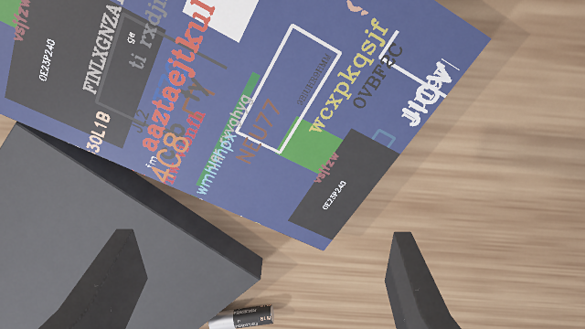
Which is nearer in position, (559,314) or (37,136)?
(37,136)

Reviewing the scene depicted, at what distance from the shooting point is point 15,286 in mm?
255

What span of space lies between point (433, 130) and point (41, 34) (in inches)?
8.28

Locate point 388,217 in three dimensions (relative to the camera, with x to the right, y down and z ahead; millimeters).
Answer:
(66, 37, 254)

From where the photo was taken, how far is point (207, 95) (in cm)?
18.8

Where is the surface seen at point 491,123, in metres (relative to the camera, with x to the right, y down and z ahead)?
(0.117, -0.024, 0.219)

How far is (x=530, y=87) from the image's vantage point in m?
0.208

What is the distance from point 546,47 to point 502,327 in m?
0.233

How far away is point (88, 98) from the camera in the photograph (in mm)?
188

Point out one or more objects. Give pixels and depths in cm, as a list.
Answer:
- book (239, 93): 18.7 cm
- battery (243, 317): 28.7 cm
- box (77, 219): 22.7 cm

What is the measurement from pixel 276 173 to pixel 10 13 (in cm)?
14.6

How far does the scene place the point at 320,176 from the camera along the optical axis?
212mm

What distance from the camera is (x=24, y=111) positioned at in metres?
0.191

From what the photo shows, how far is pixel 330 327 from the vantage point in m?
0.311

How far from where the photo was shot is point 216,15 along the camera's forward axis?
16.9cm

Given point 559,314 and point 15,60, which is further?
point 559,314

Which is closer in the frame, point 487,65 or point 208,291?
point 487,65

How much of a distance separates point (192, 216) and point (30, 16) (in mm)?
138
